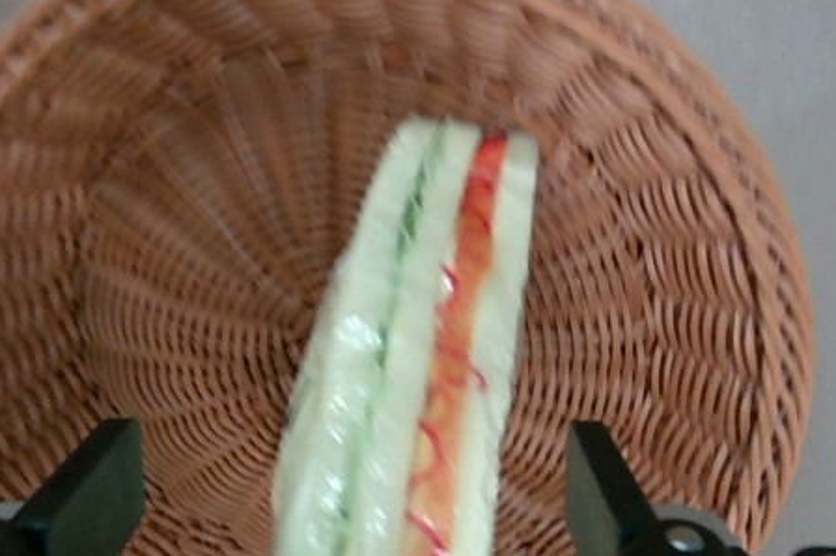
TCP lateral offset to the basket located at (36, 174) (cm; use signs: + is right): -11.6
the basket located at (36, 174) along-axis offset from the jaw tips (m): 0.091
